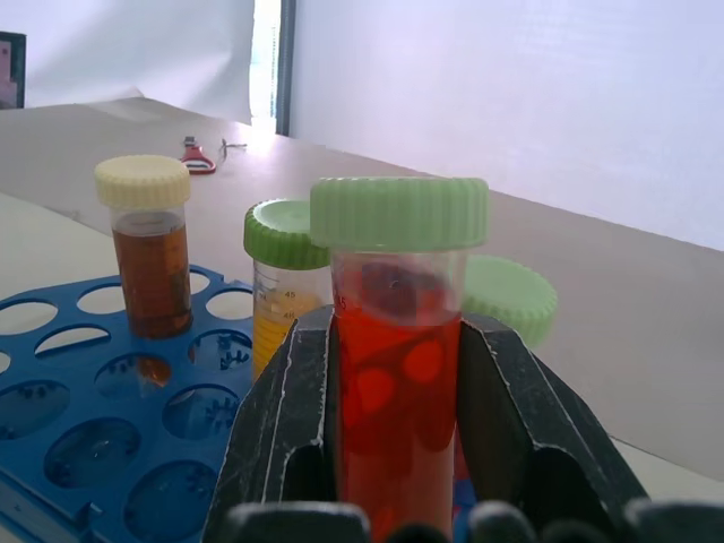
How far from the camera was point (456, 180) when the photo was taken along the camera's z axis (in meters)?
0.071

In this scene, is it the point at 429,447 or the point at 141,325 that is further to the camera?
the point at 141,325

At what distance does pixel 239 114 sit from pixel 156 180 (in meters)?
0.925

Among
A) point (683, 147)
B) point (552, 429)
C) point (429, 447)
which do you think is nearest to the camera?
point (552, 429)

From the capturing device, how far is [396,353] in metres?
0.078

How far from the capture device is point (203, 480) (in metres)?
0.143

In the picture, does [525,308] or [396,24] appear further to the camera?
[396,24]

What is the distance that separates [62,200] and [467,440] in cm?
45.4

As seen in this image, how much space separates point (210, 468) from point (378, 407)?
9.3 centimetres

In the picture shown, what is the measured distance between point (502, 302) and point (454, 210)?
0.067 metres

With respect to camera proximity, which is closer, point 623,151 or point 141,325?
point 141,325

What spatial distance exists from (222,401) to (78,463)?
0.053 m

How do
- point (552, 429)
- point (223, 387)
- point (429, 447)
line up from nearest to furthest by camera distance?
1. point (552, 429)
2. point (429, 447)
3. point (223, 387)

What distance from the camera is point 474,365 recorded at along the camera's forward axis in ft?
0.261

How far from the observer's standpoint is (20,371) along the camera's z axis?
0.170m

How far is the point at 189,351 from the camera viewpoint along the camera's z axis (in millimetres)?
197

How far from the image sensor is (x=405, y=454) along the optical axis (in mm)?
83

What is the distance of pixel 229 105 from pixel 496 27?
58.8 centimetres

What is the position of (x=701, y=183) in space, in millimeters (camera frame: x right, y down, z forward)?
(571, -144, 731)

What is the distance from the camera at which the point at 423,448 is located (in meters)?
0.084

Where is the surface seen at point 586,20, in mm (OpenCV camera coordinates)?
(376, -409, 723)

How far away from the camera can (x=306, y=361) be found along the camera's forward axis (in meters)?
0.070

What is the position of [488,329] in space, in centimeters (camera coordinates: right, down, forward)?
(2.3, 1.1, 8.0)
